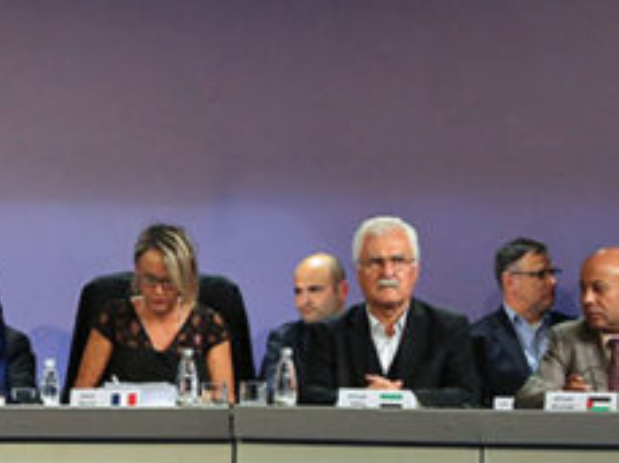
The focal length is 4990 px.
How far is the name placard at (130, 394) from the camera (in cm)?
1248.7
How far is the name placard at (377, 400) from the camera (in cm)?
1237.2
